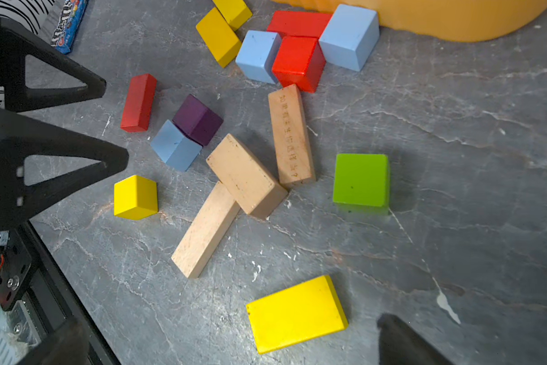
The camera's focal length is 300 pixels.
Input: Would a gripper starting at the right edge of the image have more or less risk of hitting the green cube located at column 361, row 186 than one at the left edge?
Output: more
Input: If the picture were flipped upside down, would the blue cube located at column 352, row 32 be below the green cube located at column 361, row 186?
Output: yes
